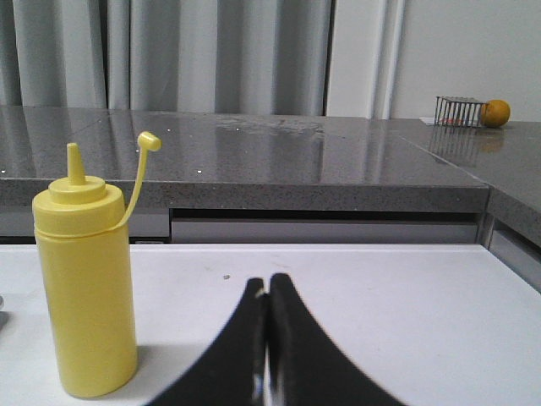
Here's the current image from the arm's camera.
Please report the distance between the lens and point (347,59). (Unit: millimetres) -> 1128
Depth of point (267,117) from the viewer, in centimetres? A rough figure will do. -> 108
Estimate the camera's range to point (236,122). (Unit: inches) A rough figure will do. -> 39
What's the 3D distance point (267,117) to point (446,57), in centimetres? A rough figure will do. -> 52
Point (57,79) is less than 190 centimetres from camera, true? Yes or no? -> yes
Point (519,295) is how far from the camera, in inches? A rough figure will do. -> 20
